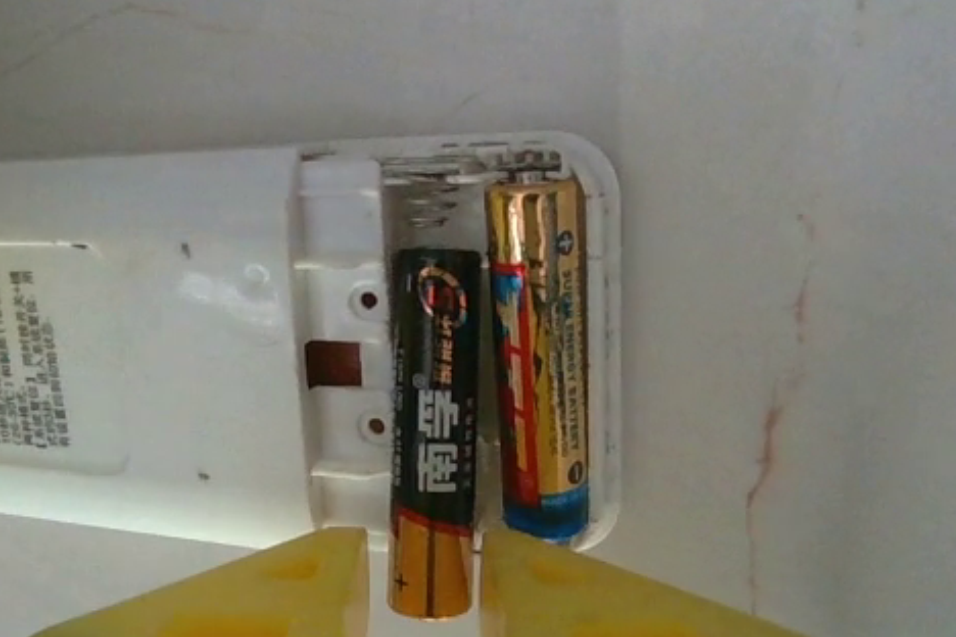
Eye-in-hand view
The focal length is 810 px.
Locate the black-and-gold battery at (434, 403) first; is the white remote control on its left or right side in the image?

Left

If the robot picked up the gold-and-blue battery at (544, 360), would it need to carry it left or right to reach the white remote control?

Left

